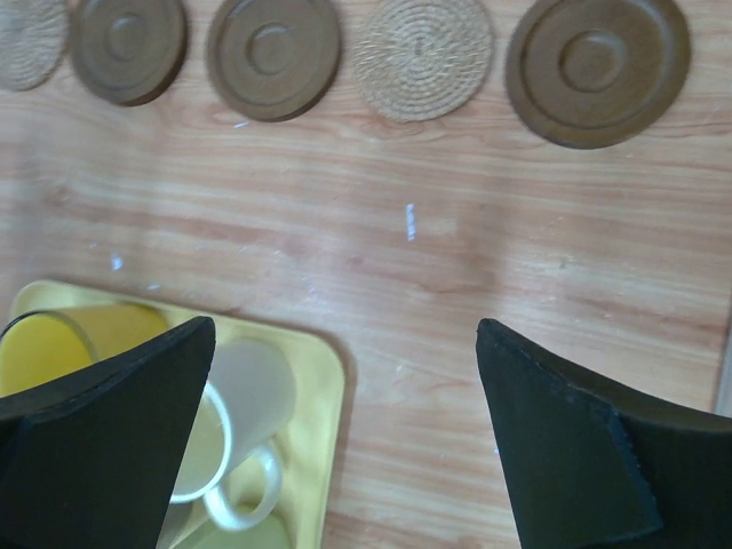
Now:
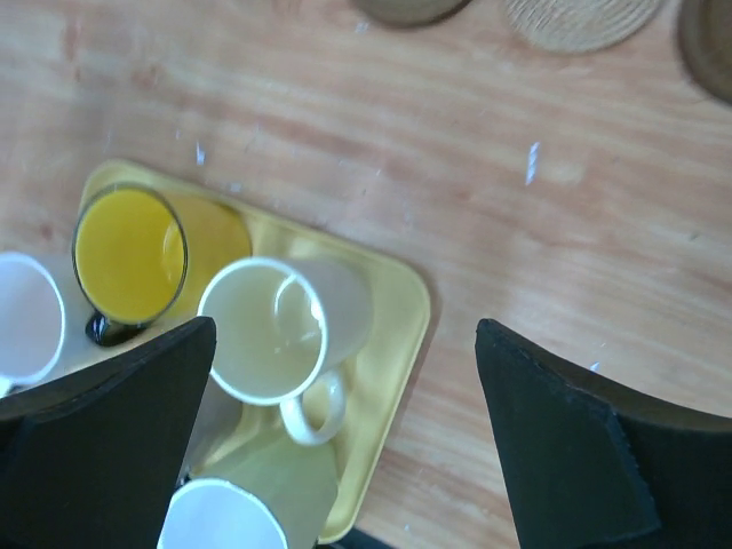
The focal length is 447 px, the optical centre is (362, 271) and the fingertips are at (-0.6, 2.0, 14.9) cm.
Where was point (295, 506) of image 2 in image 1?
out of view
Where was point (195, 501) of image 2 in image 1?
out of view
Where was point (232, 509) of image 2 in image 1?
out of view
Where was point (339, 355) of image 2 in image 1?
[268, 429]
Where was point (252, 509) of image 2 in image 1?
out of view
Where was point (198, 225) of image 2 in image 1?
[112, 335]
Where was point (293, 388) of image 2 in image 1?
[211, 477]
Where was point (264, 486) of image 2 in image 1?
out of view
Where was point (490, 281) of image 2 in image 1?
[394, 336]
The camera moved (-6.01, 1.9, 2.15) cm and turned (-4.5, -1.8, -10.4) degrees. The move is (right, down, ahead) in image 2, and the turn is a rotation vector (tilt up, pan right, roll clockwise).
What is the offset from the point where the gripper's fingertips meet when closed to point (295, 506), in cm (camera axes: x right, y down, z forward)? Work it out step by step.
Same point in image 1: out of view, so can't triangulate
Depth by eye ≈ 24.7 cm
Right of the camera = (x − centre x) × depth / focal length = (295 − 362) × 24.7 / 447 = -3.7 cm
Down from the camera = (y − centre y) × depth / focal length = (506 − 271) × 24.7 / 447 = 13.0 cm
From the fingertips = (right, down, depth) − fingertips = (-3.7, 13.0, 24.7) − (-0.6, 2.0, 14.9) = (-3.1, 11.0, 9.8) cm
Between the fingers? no
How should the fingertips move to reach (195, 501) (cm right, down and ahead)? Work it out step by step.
Same point in image 1: out of view, so can't triangulate
Depth by eye ≈ 24.0 cm
Right of the camera ≈ -9.1 cm
Down from the camera ≈ 12.5 cm
From the fingertips = (right, down, depth) − fingertips = (-9.1, 12.5, 24.0) − (-0.6, 2.0, 14.9) = (-8.5, 10.5, 9.1) cm
Between the fingers? no
